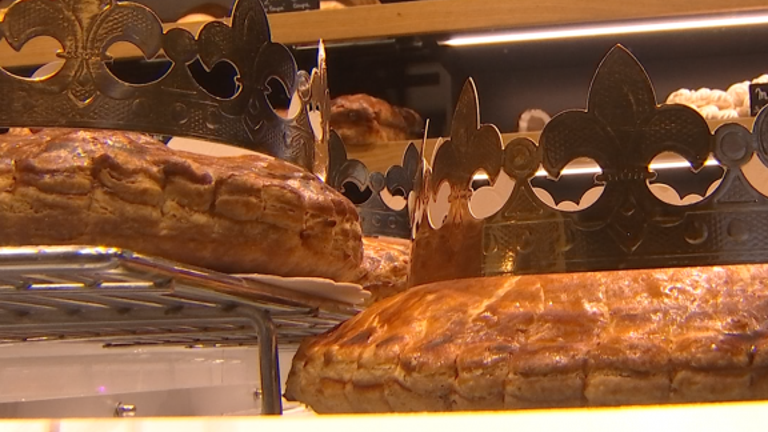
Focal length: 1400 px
What distance is there between the loaf of bread seen at (372,120) and the glowing light bar seen at (680,23) (centimeters)? Digits only. Answer: 43
Estimate the distance from the camera to the glowing light bar seen at (680,23). In centimeters, please. Digits only. Answer: 188
